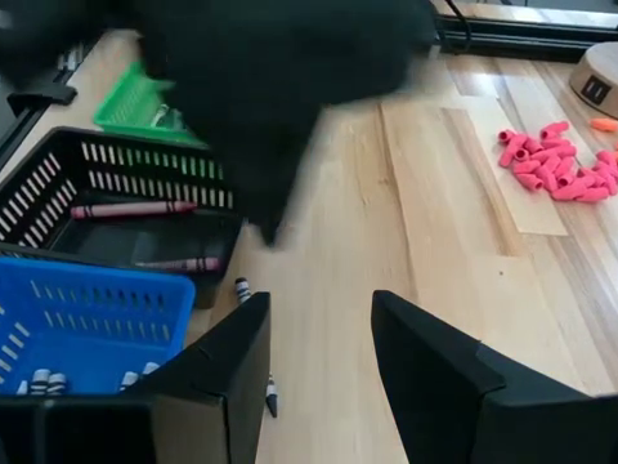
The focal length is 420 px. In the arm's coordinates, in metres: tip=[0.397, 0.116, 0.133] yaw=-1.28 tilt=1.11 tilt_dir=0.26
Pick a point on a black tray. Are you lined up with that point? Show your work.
Black tray: pixel (124, 208)
Going straight down, the gripper lands at: (292, 460)
Error right in the image ≈ -0.125 m
Error up in the image ≈ 0.167 m
Image right, in the arm's axes = (cos(yaw), sin(yaw)) = (cos(-1.28), sin(-1.28)) = (0.287, -0.958)
Image up, in the arm's axes = (-sin(yaw), cos(yaw)) = (0.958, 0.287)
Move = error right · image right + error up · image up = -0.125 · (0.287, -0.958) + 0.167 · (0.958, 0.287) = (0.124, 0.168) m
Target = tip + move = (0.397, 0.116) + (0.124, 0.168) = (0.521, 0.284) m
Length of the move = √(0.124² + 0.168²) = 0.209 m
Lined up (within 0.02 m)? 0.209 ≥ 0.02, so no
